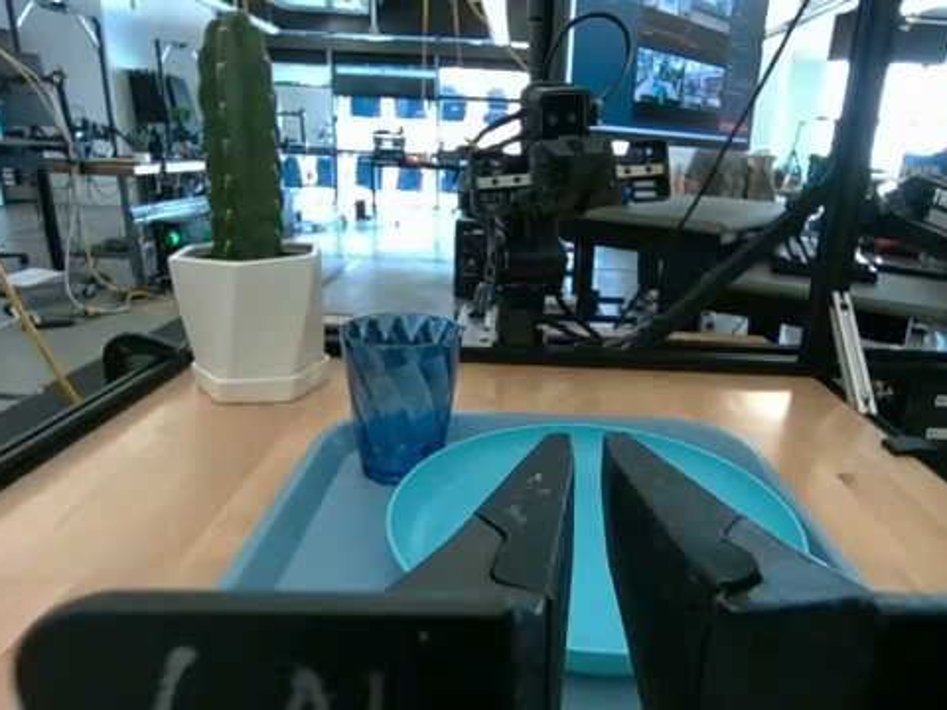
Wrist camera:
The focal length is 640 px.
Question: Should the hand be moved left or right to match up with the tray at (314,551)? Tell me briefly.
Answer: Left, judging by the image.

Question: Tell me the sideways offset of the plate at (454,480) relative to the end effector. Measure in meters. Tell me briefly.
Answer: It's 0.063 metres to the left.

Question: Side offset from my fingertips to the cup? Measure in meters. Tell me briefly.
Answer: From here, 0.095 metres to the left.

Question: Please tell me the depth of the cup as seen from the camera. Measure in meters. Tell me briefly.
Answer: It's 0.425 metres away.

Question: If the hand keeps moving straight where it points, how far until the fingertips are level with the plate? Measure in meters. Tell me briefly.
Answer: The plate: 0.283 metres.

Question: If the gripper moves 0.09 metres in the direction it points, is it still short of the tray, or not? (yes/no)
Answer: Yes

Question: vertical gripper-frame offset to the tray? Measure in meters. Tell me briefly.
Answer: Offset is 0.187 metres down.

